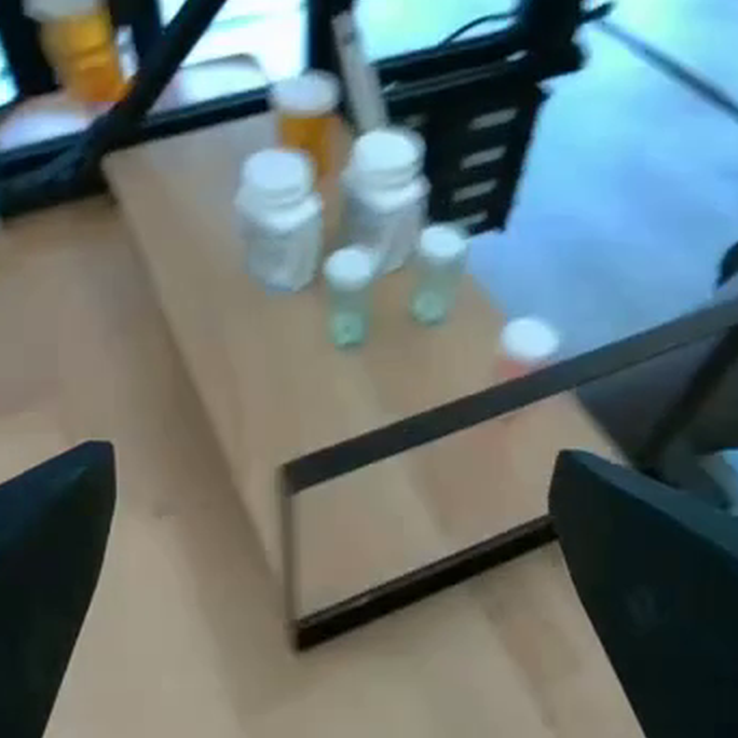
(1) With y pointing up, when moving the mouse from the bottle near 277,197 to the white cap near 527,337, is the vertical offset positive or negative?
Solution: negative
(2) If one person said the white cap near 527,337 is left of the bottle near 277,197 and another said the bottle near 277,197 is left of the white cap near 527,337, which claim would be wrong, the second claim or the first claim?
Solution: the first claim
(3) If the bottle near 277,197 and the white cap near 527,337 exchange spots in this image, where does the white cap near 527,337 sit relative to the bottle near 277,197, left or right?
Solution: left
